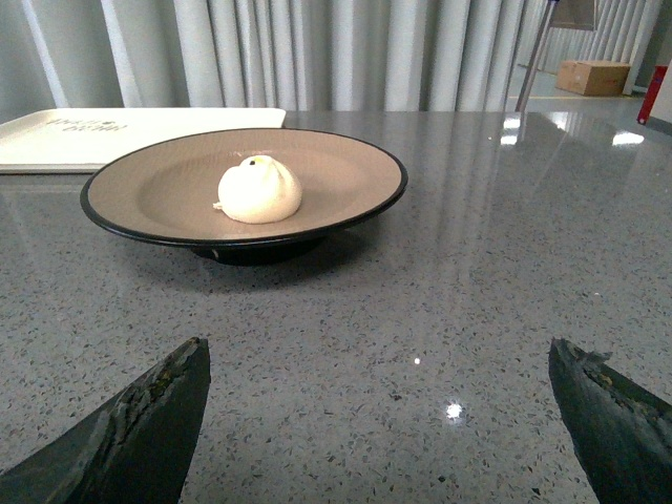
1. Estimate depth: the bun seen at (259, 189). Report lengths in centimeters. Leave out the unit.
26.9
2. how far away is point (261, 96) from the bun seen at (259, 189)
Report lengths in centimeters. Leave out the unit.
47.9
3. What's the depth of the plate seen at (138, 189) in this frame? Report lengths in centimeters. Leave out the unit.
30.0
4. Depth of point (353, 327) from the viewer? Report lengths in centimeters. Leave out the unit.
22.6
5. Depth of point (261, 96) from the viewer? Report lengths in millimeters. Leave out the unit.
687
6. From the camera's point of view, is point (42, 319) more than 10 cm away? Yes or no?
Yes
